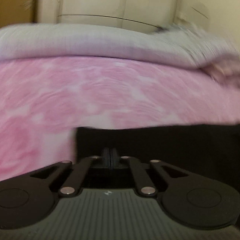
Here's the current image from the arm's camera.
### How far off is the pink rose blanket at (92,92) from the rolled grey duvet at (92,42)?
30.8 cm.

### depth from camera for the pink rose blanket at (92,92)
29.8 cm.

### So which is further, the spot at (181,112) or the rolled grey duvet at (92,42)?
The rolled grey duvet at (92,42).

